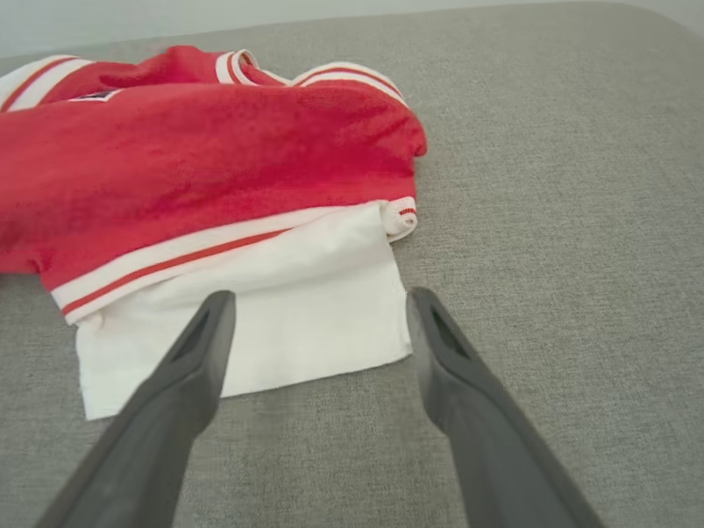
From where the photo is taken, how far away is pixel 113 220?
0.18 metres

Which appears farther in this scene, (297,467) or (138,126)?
(138,126)

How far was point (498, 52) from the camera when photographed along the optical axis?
33.3 centimetres

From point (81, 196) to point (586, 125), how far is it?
27.4cm

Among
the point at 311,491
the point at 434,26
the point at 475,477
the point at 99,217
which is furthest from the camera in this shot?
the point at 434,26

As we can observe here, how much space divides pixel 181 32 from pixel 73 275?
1.693 ft

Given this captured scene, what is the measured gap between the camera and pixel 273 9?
56.6 cm

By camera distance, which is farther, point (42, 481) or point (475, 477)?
point (42, 481)

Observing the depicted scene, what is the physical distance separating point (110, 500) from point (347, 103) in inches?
6.96

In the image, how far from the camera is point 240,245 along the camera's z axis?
187 millimetres

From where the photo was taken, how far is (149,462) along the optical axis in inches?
2.52

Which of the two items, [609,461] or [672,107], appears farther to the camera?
[672,107]

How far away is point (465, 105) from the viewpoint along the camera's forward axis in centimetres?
27.8

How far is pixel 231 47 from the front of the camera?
1.183 feet

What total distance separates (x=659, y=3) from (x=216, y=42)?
23.39 inches

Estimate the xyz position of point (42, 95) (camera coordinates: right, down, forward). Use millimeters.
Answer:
(-160, -88, 216)

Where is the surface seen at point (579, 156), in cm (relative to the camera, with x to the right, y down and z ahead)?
(12.6, -6.0, 24.4)

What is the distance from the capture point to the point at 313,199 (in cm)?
19.7

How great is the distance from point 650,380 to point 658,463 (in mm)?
32

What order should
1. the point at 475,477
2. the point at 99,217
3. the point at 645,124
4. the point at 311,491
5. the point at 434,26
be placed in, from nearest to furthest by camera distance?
the point at 475,477, the point at 311,491, the point at 99,217, the point at 645,124, the point at 434,26

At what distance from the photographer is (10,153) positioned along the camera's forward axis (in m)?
0.18

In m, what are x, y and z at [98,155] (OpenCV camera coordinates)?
(-0.108, -0.046, 0.180)

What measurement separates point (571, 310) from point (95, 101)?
0.23 m
